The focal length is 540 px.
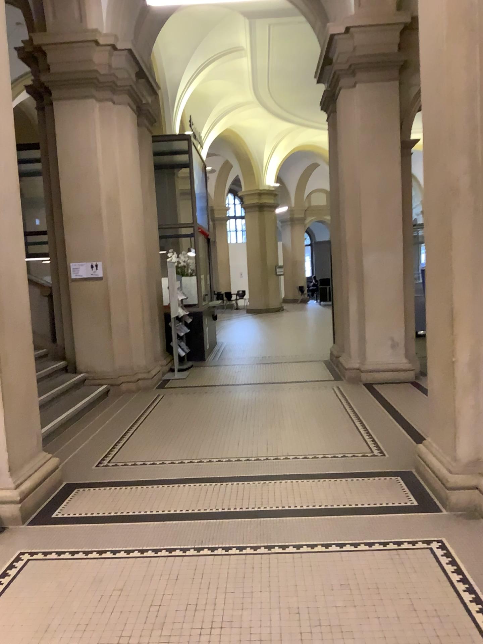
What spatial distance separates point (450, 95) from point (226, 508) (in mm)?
2961

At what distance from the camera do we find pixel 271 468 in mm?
4188

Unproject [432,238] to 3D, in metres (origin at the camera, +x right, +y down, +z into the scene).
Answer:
(1.23, -0.53, 3.47)

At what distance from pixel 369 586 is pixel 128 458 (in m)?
2.51

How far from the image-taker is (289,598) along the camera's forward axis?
253 centimetres

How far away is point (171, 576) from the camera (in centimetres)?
277

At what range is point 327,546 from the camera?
9.84 ft

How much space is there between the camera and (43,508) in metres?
3.66

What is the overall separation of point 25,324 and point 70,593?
1923 mm

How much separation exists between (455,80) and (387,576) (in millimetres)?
2831

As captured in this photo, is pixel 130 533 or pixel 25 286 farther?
pixel 25 286

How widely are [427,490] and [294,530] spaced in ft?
3.43

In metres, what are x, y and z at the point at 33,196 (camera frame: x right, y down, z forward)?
(-1.61, -0.95, 4.11)

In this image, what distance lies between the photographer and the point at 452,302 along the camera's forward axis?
3.38 m

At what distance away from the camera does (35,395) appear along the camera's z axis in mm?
3980

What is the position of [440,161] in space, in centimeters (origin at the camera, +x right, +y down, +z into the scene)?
(123, -99, 333)

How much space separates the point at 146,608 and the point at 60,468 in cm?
206

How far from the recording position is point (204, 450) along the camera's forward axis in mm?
4629

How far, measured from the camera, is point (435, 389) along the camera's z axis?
11.9 feet
